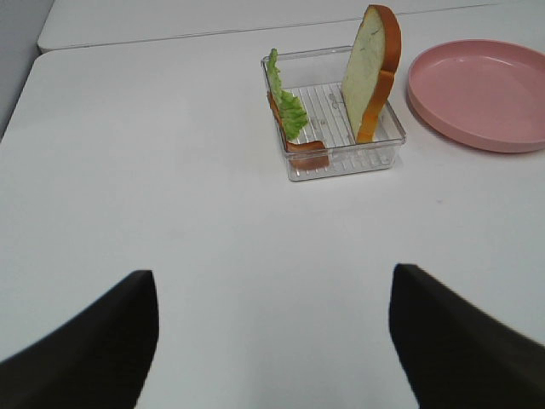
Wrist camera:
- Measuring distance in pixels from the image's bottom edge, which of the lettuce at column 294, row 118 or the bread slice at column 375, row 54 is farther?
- the bread slice
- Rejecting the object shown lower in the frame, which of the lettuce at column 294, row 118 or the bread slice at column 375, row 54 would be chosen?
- the bread slice
